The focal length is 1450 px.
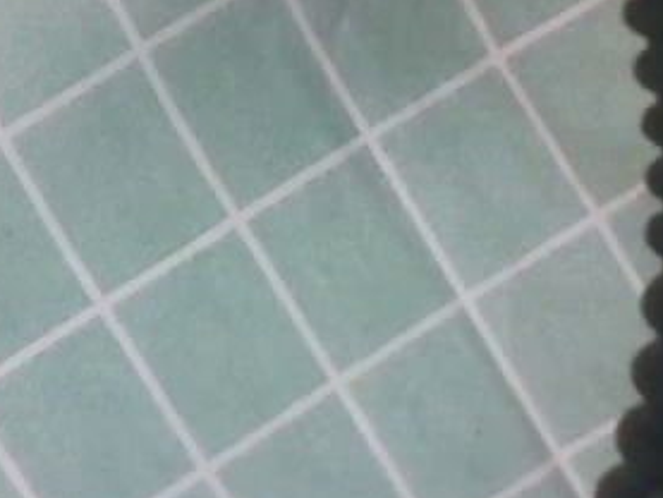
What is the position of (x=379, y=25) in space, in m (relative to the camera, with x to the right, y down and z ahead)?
(0.012, -0.057, 0.376)

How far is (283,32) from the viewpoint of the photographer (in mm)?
371

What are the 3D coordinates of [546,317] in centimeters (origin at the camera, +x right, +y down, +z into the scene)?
(5.6, 1.8, 38.2)

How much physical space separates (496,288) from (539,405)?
0.107ft

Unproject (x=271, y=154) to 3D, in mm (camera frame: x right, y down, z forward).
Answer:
(-15, -24, 369)

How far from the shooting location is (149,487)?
0.358m

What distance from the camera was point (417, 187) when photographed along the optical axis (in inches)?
14.83

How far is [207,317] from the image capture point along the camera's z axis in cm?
36.3

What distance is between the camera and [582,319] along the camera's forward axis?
1.261 feet

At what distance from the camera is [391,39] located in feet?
1.237

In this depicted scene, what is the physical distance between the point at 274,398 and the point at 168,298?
0.037 meters

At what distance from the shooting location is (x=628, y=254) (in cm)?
38.8

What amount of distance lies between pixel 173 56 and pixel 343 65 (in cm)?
4.3

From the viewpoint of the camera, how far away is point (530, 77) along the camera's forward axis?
15.14 inches

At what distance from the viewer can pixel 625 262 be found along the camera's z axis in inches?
15.27

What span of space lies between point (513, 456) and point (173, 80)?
0.130 m

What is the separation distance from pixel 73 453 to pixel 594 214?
0.149 m

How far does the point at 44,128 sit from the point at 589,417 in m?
0.159
